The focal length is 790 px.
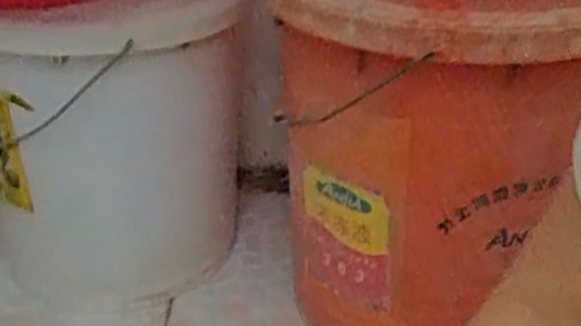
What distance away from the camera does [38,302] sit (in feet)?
2.645

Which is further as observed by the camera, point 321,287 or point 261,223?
point 261,223

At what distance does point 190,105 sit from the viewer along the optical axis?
2.558ft

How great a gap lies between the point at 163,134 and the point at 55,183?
0.111m

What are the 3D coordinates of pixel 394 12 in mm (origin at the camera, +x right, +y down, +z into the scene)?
(70, -102, 530)

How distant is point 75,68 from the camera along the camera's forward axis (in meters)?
0.650

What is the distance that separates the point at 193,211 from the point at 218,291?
0.131m

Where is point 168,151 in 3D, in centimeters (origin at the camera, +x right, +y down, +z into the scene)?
(-12.4, -1.2, 82.6)

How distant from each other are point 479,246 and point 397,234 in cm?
6.8

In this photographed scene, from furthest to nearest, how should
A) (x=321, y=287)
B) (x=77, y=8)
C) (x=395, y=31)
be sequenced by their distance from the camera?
(x=321, y=287), (x=77, y=8), (x=395, y=31)

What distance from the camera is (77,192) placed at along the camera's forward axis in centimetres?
80.8

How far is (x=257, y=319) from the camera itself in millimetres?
784

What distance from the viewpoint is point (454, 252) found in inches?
25.15

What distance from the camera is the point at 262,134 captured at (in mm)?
961

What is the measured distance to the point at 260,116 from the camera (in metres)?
0.931

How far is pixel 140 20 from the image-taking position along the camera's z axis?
63.5 cm

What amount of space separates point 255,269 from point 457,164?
0.334m

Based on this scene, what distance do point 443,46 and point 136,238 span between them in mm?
494

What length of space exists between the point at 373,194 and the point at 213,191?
333 mm

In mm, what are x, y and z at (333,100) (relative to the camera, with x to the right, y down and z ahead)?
(32, -47, 593)

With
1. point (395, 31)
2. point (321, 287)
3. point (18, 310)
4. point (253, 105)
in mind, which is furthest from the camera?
point (253, 105)

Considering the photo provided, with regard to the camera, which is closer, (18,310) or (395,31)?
(395,31)

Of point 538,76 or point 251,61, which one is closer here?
point 538,76
